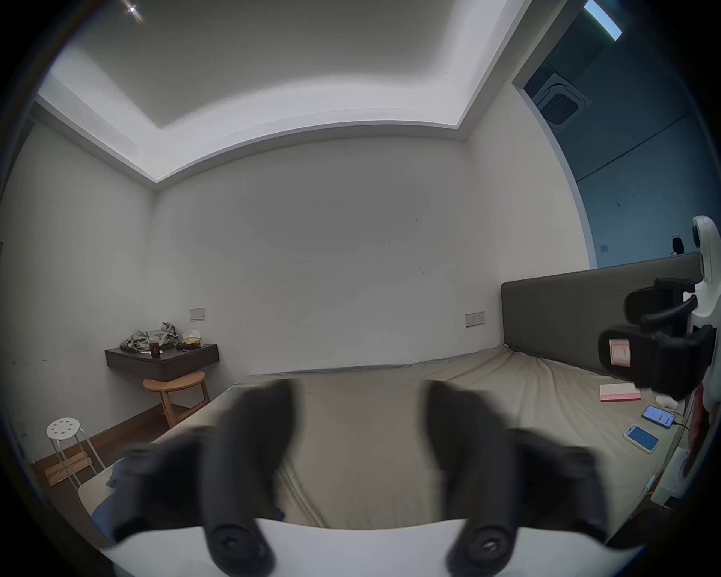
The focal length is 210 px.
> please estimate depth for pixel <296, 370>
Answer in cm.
143 centimeters
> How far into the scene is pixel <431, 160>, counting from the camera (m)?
1.55 meters
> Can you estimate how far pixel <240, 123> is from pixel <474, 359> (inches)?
109 inches
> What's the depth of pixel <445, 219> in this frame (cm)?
151 centimeters
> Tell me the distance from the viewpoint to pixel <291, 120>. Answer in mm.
1469 millimeters
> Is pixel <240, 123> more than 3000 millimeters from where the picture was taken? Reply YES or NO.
NO
